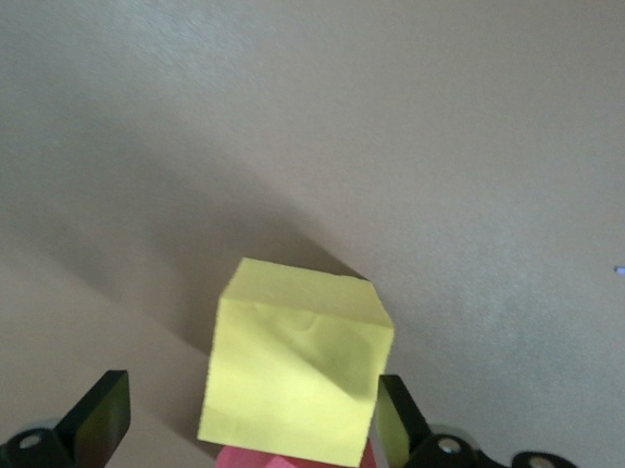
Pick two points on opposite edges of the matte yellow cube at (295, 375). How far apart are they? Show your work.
Actual size ≈ 7.8 cm
Opposite edges: (282, 454), (314, 272)
Apparent size = sqrt((314 - 282)^2 + (454 - 272)^2) = 185 px
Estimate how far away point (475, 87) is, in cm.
18.8
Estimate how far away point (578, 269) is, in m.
0.20
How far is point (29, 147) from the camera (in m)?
0.20
